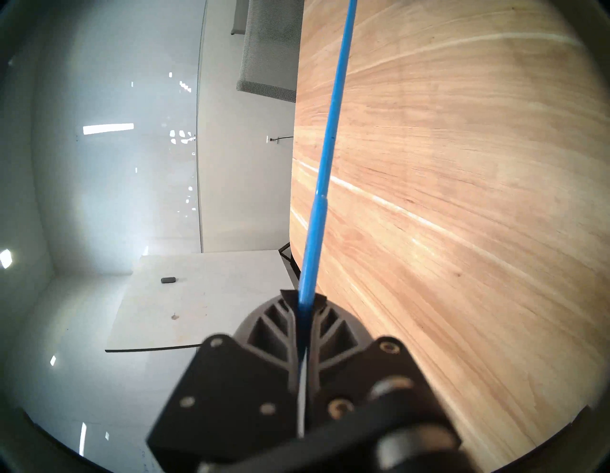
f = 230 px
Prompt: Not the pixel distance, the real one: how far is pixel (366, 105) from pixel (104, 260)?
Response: Around 299.9 centimeters.

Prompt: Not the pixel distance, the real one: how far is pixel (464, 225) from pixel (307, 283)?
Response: Around 18.9 centimeters.

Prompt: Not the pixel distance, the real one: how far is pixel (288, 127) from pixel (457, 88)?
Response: Around 238.7 centimeters.

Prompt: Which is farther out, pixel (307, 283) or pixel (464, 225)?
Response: Pixel (464, 225) is further away.

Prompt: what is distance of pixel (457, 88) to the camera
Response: 20.4 centimeters or so.

